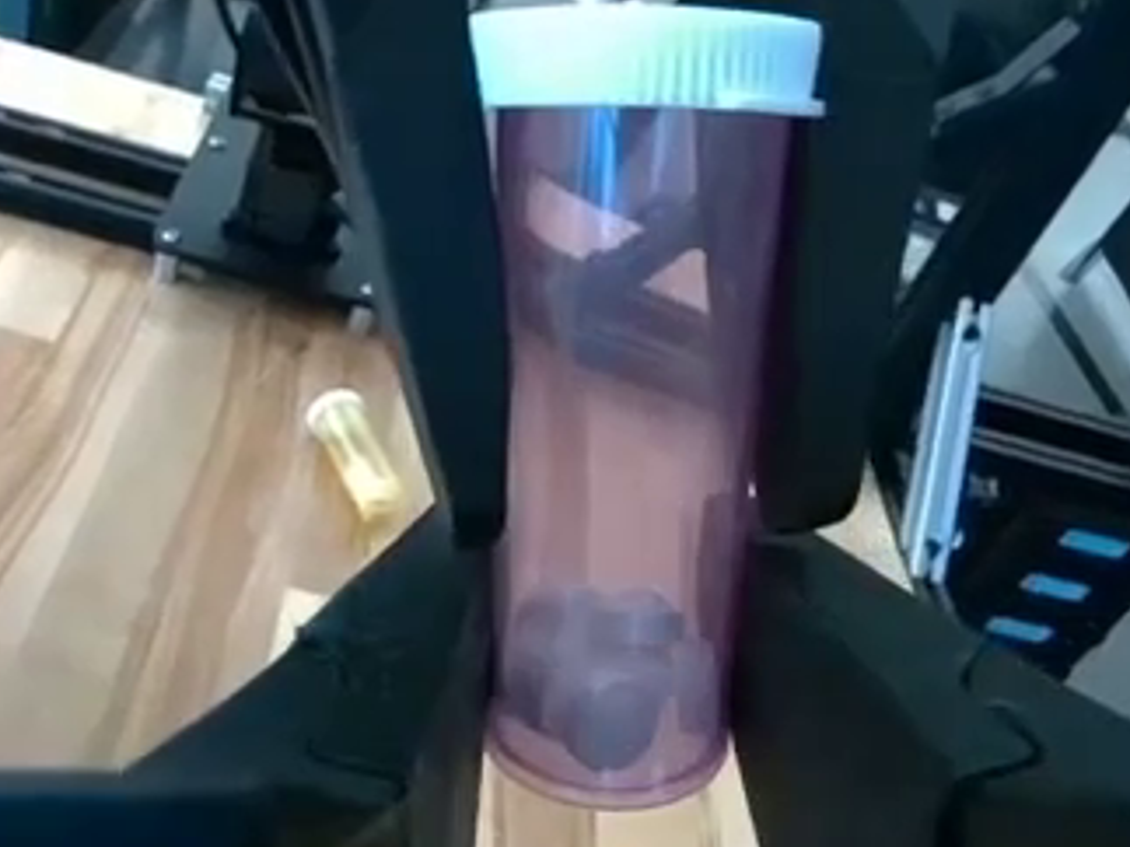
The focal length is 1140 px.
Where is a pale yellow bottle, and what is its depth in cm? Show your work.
Pixel: (337, 418)
Endpoints: (325, 398), (393, 512)
Apparent size = √((393 - 325)² + (512 - 398)²) = 133 px
True size ≈ 6.4 cm
Depth = focal length × true size / apparent size = 1140 × 6.4 / 133 = 54.9 cm
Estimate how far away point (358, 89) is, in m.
0.09
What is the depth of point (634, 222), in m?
0.09
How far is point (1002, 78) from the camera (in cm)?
54.5
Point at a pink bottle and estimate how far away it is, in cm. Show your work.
Pixel: (645, 96)
Endpoints: (647, 8), (647, 803)
Apparent size = 803 - 8 = 795 px
True size ≈ 6.4 cm
Depth = focal length × true size / apparent size = 1140 × 6.4 / 795 = 9.2 cm
